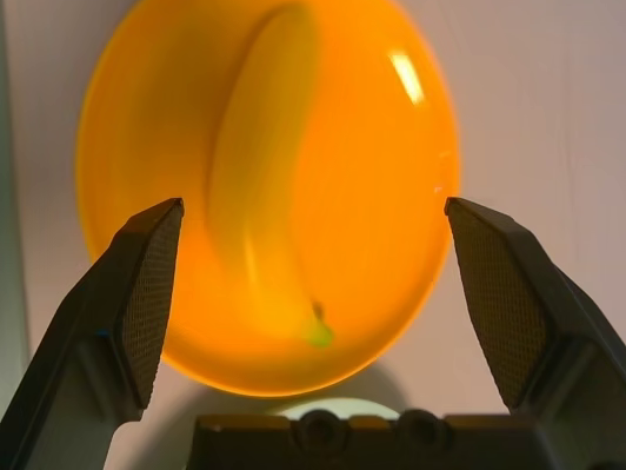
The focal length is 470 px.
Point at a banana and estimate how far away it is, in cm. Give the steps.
Location: (262, 127)
Edge pixels: (258, 31), (273, 336)
Apparent size = √((273 - 258)² + (336 - 31)²) = 305 px
Actual size ≈ 14.1 cm
Distance = focal length × actual size / apparent size = 470 × 14.1 / 305 = 21.7 cm
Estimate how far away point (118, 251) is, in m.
0.10
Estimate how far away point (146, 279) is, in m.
0.10
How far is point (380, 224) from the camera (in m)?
0.25
